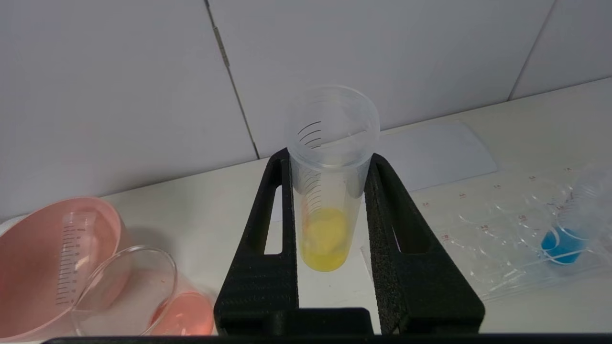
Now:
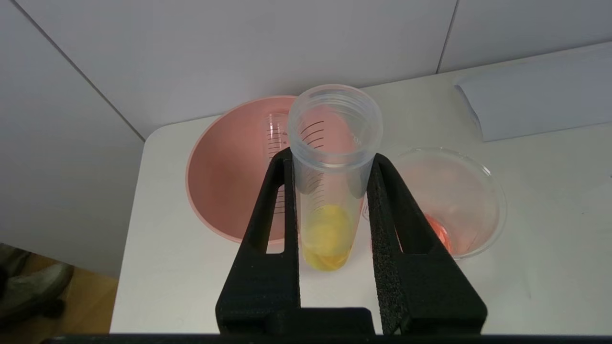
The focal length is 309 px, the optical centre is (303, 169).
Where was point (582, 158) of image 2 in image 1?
hidden
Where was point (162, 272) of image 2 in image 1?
out of view
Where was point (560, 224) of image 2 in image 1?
[310, 297]
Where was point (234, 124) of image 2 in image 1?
[42, 222]
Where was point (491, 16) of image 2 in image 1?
[277, 117]
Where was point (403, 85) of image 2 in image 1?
[225, 172]
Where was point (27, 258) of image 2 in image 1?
out of view
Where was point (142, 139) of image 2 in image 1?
out of view
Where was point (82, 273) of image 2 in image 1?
out of view
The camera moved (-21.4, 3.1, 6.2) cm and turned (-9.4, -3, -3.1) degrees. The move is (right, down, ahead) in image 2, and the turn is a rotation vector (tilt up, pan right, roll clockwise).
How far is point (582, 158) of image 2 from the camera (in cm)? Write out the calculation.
Same point in image 1: hidden, so can't triangulate
Depth ≈ 30.6 cm
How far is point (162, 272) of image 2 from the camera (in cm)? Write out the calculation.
Same point in image 1: out of view, so can't triangulate
Depth ≈ 30.4 cm
